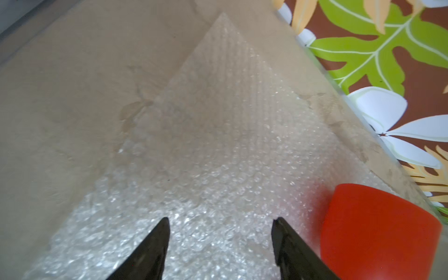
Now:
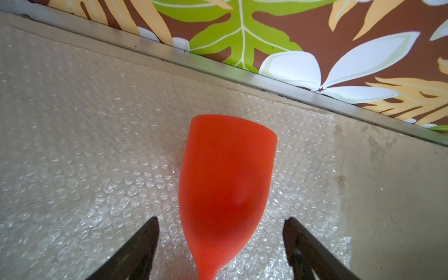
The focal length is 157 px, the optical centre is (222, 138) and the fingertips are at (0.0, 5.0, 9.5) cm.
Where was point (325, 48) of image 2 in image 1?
[422, 104]
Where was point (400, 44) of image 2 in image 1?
out of view
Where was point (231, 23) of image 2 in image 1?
[368, 45]
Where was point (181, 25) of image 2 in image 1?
[324, 22]
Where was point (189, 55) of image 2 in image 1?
[306, 50]
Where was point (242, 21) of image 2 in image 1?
[380, 48]
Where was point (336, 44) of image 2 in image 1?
[434, 105]
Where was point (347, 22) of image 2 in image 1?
out of view
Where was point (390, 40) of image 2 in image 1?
out of view
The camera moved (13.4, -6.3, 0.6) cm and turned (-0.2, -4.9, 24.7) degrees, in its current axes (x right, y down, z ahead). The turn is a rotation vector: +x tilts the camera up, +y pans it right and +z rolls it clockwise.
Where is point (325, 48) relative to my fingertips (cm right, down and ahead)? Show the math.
In image 1: (422, 104)
Lens distortion: small
With the camera's turn undone = (422, 104) rotated by (0.2, 4.9, -24.7) degrees = (423, 6)
Shift in x = 423 − 325 = 98 px
Pixels from centre = 423 − 222 = 201 px
Depth = (focal length × move right − pixels from centre × move ahead) / shift = (157 × 13.4 − 201 × 0.6) / 98 = (2103.8 − 120.6) / 98 = 1983.2 / 98 = 20.2 cm
Right of the camera ≈ 13.2 cm
Down from the camera ≈ -10.8 cm
Offset = (right, down, depth) − fingertips = (13.2, -10.8, 20.2) − (0.0, 5.0, 9.5) = (13.2, -15.8, 10.7) cm
Between the fingers? no
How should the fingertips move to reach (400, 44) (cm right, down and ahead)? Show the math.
In image 1: out of view, so can't triangulate
Depth by eye ≈ 17.7 cm
Right of the camera ≈ 20.1 cm
Down from the camera ≈ -9.9 cm
Offset = (right, down, depth) − fingertips = (20.1, -9.9, 17.7) − (0.0, 5.0, 9.5) = (20.1, -14.9, 8.2) cm
Between the fingers? no
